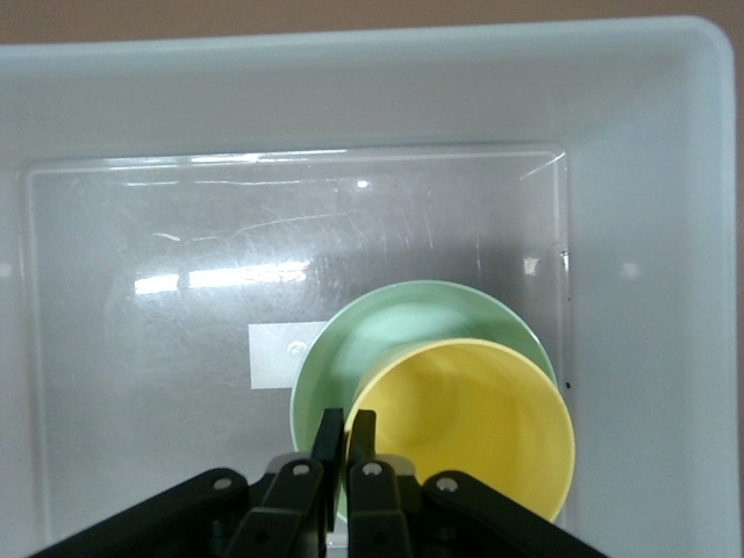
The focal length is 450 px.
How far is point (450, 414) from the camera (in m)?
0.217
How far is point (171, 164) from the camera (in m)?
0.243
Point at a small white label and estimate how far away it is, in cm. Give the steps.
Location: (277, 345)
Edges: (287, 324), (289, 387)
Apparent size = √((289 − 287)² + (387 − 324)²) = 63 px
Actual size ≈ 3.5 cm
Depth = focal length × actual size / apparent size = 450 × 3.5 / 63 = 25.0 cm
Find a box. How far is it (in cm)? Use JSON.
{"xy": [626, 95], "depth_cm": 17.9}
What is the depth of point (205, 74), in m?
0.158
